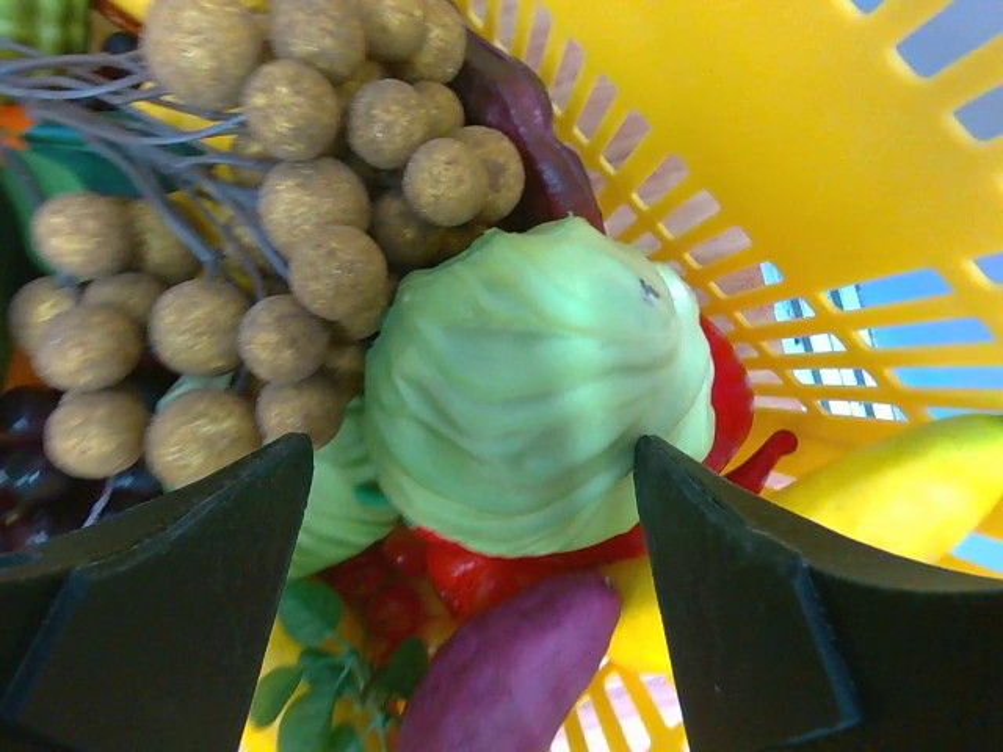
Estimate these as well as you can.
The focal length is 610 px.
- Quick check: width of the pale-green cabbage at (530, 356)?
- My estimate is 0.091 m.
